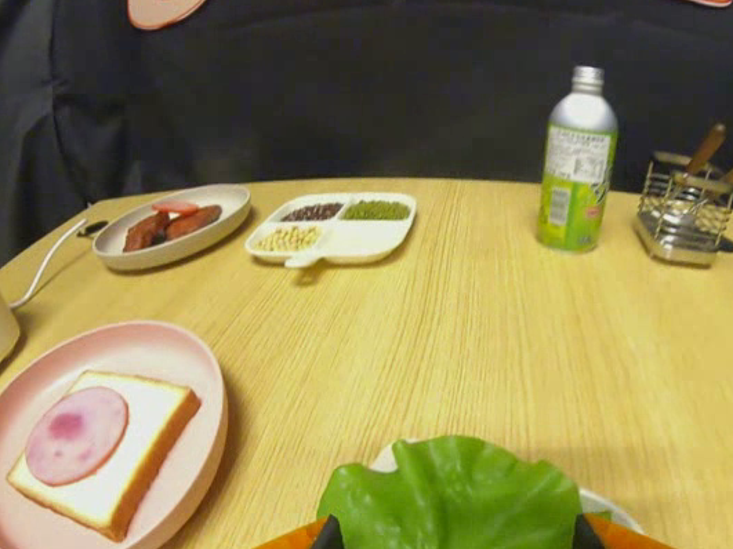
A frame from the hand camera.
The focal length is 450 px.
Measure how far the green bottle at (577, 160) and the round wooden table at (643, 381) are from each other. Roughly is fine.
21 centimeters
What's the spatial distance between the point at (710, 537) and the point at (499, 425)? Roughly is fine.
13 centimeters
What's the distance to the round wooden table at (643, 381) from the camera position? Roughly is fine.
23 centimeters
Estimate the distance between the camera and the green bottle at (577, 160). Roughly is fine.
33 centimeters
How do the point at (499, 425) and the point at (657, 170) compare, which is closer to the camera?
the point at (499, 425)
